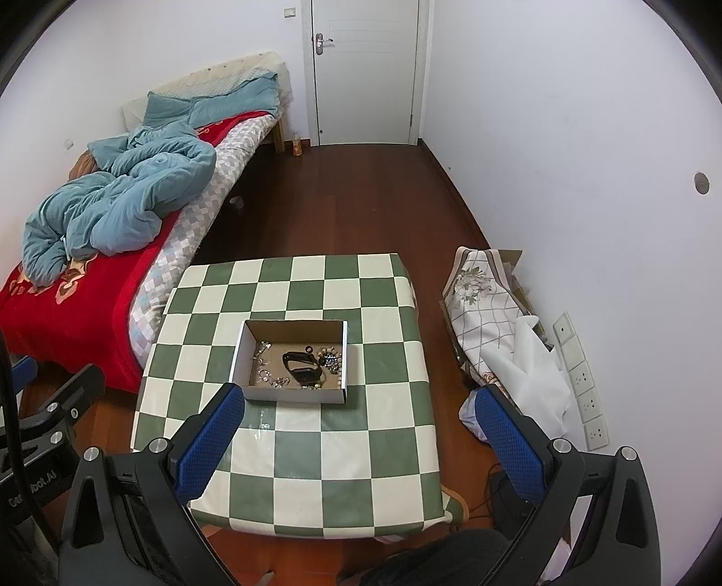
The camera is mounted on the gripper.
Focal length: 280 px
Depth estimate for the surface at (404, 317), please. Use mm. 542 millimetres
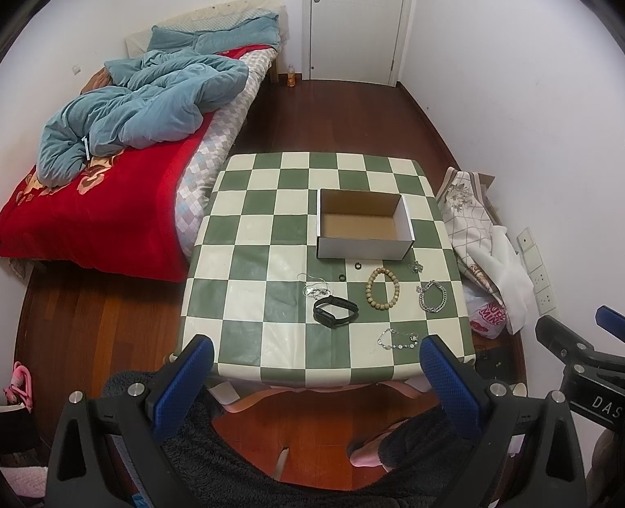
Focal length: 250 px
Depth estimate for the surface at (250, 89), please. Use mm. 988 millimetres
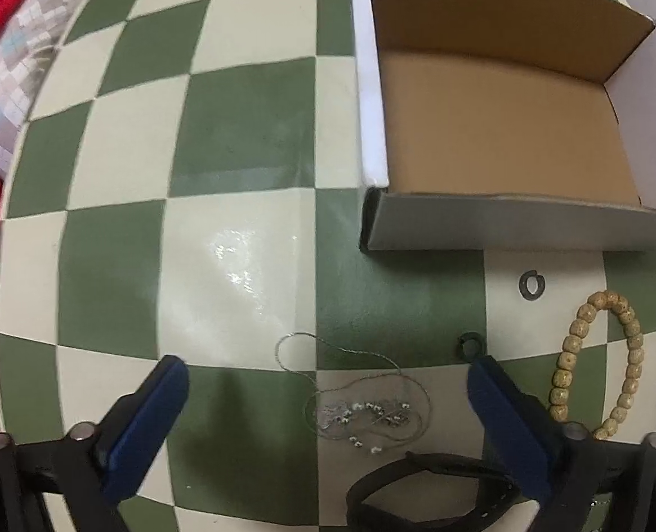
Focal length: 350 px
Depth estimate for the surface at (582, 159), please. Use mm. 147 millimetres
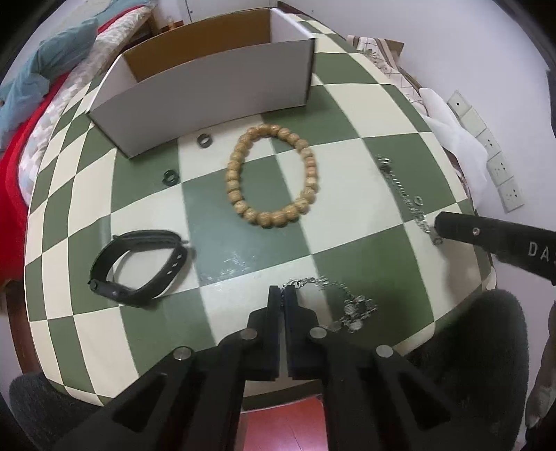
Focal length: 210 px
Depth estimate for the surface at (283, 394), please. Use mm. 112 millimetres
